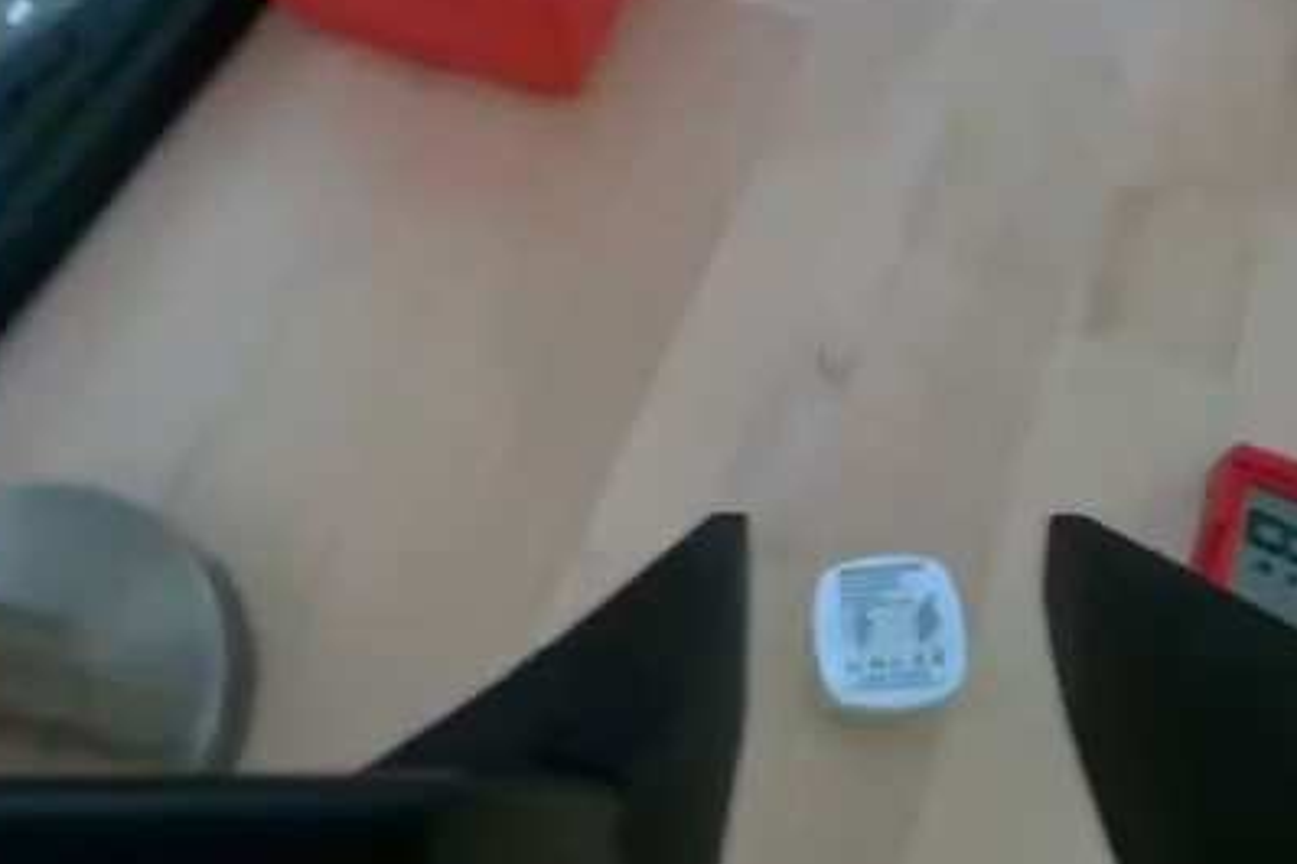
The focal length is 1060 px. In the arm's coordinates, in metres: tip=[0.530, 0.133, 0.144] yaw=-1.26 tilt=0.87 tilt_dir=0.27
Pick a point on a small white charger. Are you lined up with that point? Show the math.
Small white charger: pixel (888, 614)
Spot straight below the gripper: (812, 770)
Error right in the image ≈ 0.013 m
Error up in the image ≈ 0.024 m
Image right, in the arm's axes = (cos(yaw), sin(yaw)) = (cos(-1.26), sin(-1.26)) = (0.306, -0.952)
Image up, in the arm's axes = (-sin(yaw), cos(yaw)) = (0.952, 0.306)
Move = error right * image right + error up * image up = 0.013 * (0.306, -0.952) + 0.024 * (0.952, 0.306) = (0.027, -0.005) m
Target = tip + move = (0.530, 0.133) + (0.027, -0.005) = (0.557, 0.128) m
Length of the move = sqrt(0.027^2 + (-0.005)^2) = 0.027 m
Lined up (within 0.02 m)? 0.027 >= 0.02, so no
